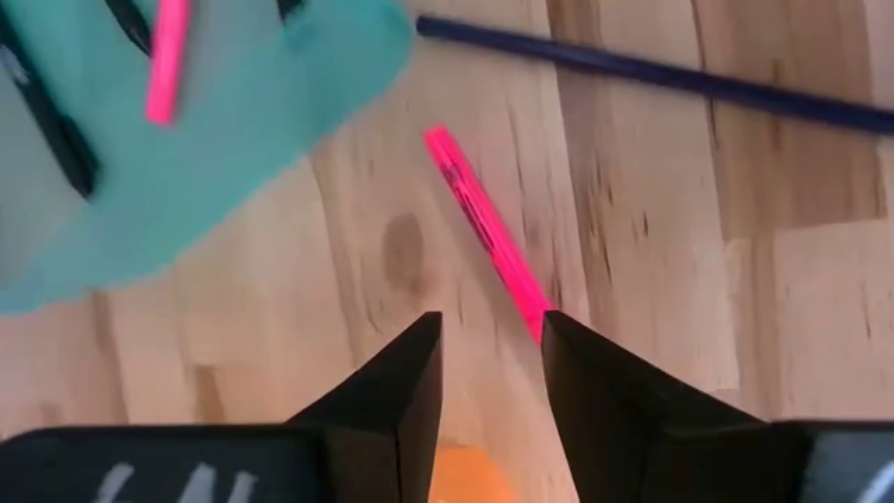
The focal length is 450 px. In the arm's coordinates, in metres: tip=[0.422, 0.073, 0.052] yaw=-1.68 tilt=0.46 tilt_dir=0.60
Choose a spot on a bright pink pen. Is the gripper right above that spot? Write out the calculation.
Bright pink pen: at (481, 222)
Where the gripper would land: (531, 302)
Error right in the picture ≈ -0.017 m
Error up in the picture ≈ 0.027 m
Picture right, in the arm's axes = (cos(yaw), sin(yaw)) = (cos(-1.68), sin(-1.68)) = (-0.109, -0.994)
Picture up, in the arm's axes = (-sin(yaw), cos(yaw)) = (0.994, -0.109)
Move = error right · picture right + error up · picture up = -0.017 · (-0.109, -0.994) + 0.027 · (0.994, -0.109) = (0.029, 0.014) m
New position = tip + move = (0.422, 0.073) + (0.029, 0.014) = (0.451, 0.087) m
Distance to move = √(0.029² + 0.014²) = 0.032 m
Lined up (within 0.02 m)? 0.032 ≥ 0.02, so no
